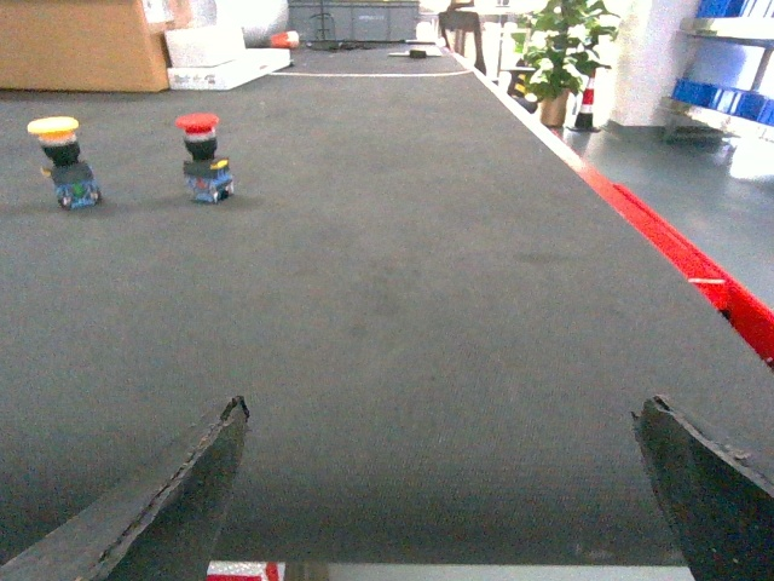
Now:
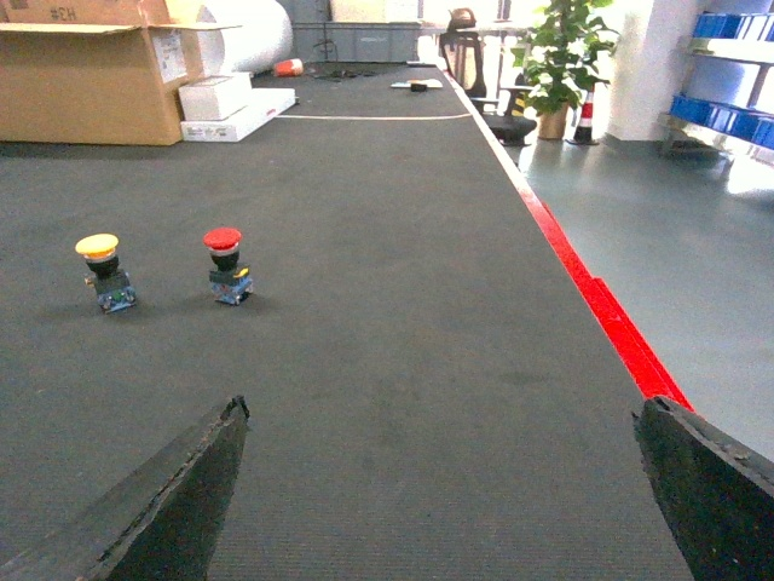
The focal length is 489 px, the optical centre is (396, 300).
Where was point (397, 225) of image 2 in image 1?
[395, 148]
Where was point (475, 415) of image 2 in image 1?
[487, 289]
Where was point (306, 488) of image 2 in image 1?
[283, 351]
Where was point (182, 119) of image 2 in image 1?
[168, 65]
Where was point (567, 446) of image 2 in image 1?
[598, 314]
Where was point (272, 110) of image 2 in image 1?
[265, 66]
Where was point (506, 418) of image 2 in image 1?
[523, 291]
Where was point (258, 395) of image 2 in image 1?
[232, 272]
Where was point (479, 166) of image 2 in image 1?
[482, 106]
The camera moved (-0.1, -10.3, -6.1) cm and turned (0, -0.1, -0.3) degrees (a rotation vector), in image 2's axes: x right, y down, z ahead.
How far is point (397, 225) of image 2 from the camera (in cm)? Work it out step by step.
Match in image 1: (395, 148)
Lens distortion: small
Without the rotation = (395, 148) rotated by (0, 0.1, 0.3) degrees = (397, 148)
Disparity in y = 148 - 225 = -77 px
Pixels from centre = 148 - 300 = -152 px
Depth = (focal length * move down - pixels from centre * move ahead) / disparity = (489 * (-10.3) - (-152) * (-6.1)) / (-77) = (-5036.7 - 927.2) / (-77) = -5963.9 / (-77) = 77.5 cm
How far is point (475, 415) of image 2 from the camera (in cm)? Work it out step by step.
Match in image 1: (487, 289)
Lens distortion: small
Without the rotation = (487, 289) rotated by (0, 0.1, 0.3) degrees = (488, 289)
Disparity in y = 289 - 415 = -126 px
Pixels from centre = 289 - 300 = -11 px
Depth = (focal length * move down - pixels from centre * move ahead) / disparity = (489 * (-10.3) - (-11) * (-6.1)) / (-126) = (-5036.7 - 67.1) / (-126) = -5103.8 / (-126) = 40.5 cm
